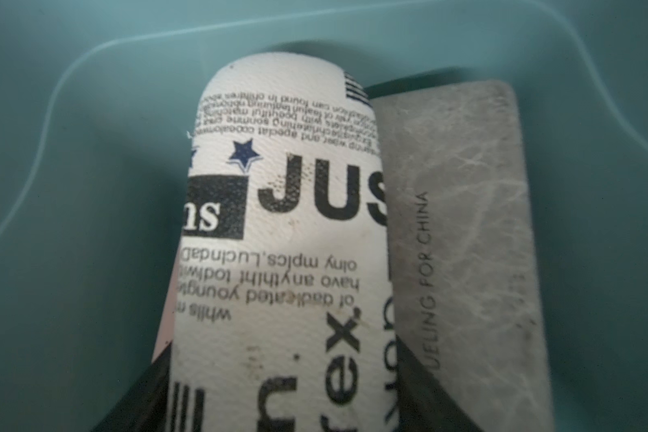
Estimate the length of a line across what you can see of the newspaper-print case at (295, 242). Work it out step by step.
True size ≈ 5.4 cm
Edge pixels: (180, 242), (387, 242)
Size in pixels = 387 − 180 = 207 px
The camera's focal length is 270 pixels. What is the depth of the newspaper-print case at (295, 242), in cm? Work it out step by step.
Distance from the camera = focal length × true size / size in pixels = 270 × 5.4 / 207 = 7.0 cm
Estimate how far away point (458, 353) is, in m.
0.088
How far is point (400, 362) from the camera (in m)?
0.075
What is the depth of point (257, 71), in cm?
7.9
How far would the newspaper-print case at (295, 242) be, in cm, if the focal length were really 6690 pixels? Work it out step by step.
Distance from the camera = focal length × true size / size in pixels = 6690 × 5.4 / 207 = 174.5 cm
